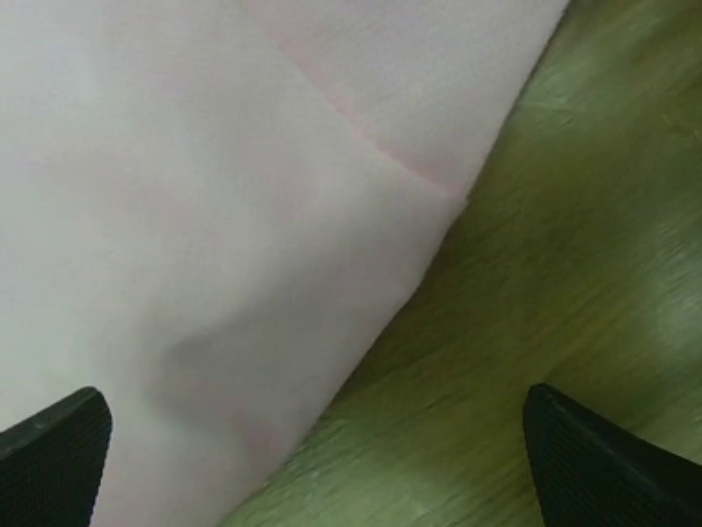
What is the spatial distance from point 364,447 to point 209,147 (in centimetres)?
7.5

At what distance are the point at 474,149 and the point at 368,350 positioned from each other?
1.89 inches

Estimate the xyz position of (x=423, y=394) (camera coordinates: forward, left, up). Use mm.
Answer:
(156, -16, -29)

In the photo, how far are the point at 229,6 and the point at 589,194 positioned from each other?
8.3 centimetres

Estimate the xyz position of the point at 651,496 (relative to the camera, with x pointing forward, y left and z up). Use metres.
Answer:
(0.089, -0.038, -0.029)

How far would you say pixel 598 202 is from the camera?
0.14 m

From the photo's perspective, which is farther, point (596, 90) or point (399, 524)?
point (399, 524)

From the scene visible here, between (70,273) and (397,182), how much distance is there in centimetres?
8.1

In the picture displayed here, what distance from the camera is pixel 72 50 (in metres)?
0.16

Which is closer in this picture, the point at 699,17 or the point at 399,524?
the point at 699,17

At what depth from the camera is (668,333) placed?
14.3 centimetres

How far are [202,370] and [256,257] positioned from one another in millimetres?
31

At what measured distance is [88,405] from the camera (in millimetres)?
139

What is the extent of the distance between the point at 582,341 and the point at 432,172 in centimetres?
4.6

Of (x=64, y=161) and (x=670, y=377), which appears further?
(x=64, y=161)

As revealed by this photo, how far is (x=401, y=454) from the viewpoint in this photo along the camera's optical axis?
0.16m

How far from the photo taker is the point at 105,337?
17.0 centimetres

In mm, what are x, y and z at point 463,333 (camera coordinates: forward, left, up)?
(152, -24, -15)

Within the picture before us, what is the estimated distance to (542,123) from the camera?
143 millimetres

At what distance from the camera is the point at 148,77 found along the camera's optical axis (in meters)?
0.16

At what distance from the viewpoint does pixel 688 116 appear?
0.450ft
